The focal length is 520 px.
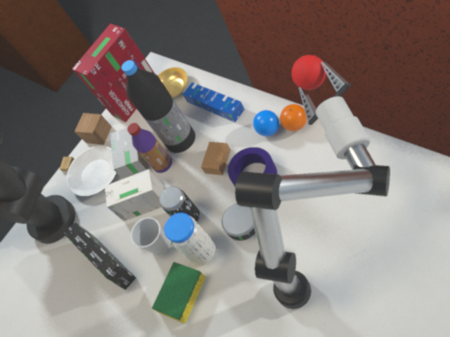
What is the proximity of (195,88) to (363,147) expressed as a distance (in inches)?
23.05

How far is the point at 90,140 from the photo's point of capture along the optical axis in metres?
1.496

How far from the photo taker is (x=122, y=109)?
148.6cm

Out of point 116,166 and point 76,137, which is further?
point 76,137

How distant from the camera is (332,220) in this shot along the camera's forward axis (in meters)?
1.172

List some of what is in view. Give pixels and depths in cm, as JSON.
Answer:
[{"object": "bottle", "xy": [158, 108], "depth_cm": 124.4}, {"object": "jar", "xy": [178, 203], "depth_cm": 118.6}]

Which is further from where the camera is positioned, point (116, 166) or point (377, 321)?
point (116, 166)

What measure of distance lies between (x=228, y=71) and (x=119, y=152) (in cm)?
118.2

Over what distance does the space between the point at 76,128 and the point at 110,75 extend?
19.2cm

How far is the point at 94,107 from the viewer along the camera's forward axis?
2616 mm

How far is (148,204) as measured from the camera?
130.8 centimetres

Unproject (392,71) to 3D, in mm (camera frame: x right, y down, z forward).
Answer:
(505, -293, 1576)

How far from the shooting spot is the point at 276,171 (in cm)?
126.8

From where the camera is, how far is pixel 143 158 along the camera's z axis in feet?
4.572

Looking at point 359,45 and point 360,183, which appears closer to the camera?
point 360,183

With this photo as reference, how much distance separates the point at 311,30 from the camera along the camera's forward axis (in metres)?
1.636

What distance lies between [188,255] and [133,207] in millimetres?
222

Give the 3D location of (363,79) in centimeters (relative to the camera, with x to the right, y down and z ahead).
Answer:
(44.9, -28.9, 170.1)
